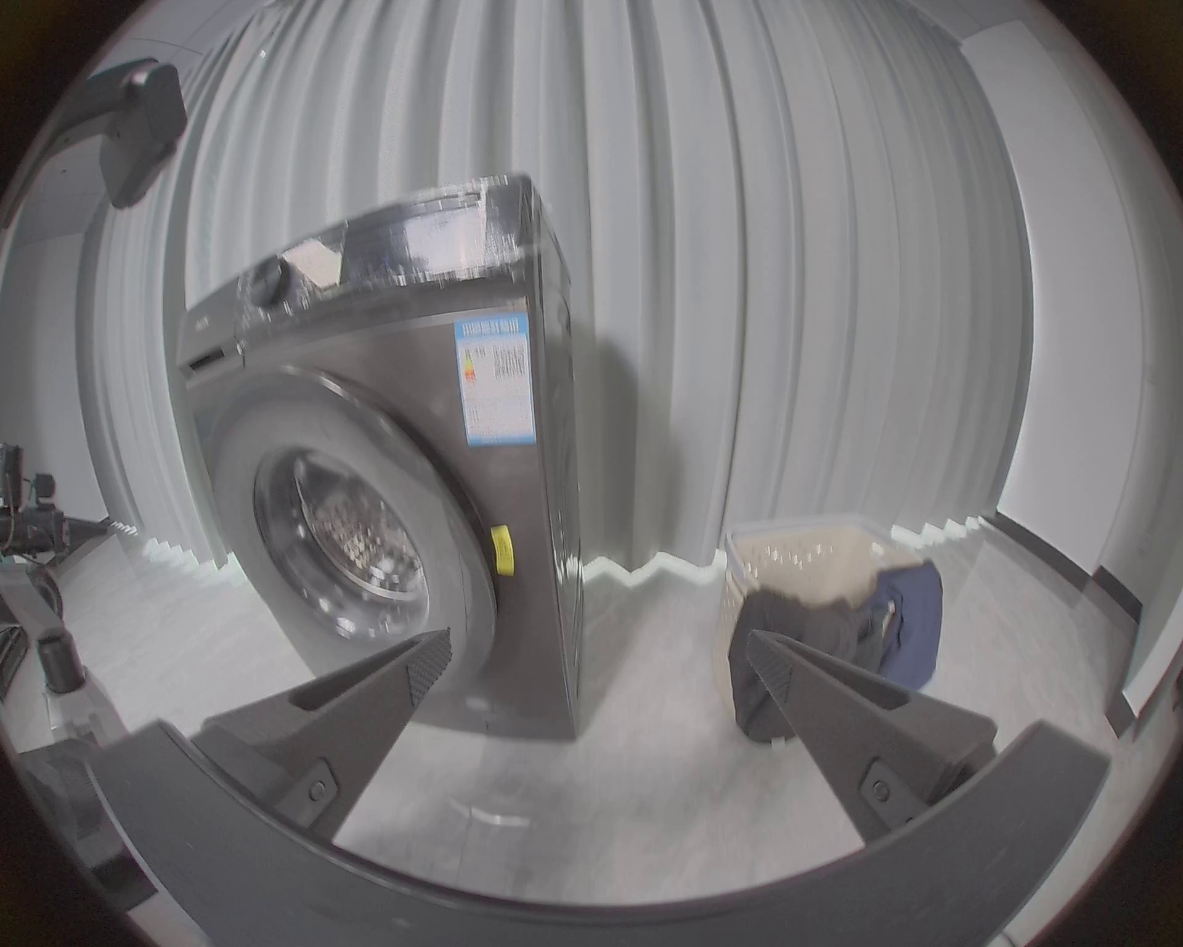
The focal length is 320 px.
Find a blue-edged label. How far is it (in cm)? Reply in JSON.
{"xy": [490, 343], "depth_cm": 25.8}
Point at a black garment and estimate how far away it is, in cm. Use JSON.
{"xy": [840, 629], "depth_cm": 35.7}
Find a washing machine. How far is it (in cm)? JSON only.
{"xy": [379, 386], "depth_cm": 27.1}
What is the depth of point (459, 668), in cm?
35.8
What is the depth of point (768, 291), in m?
0.71
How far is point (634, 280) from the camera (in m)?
0.67
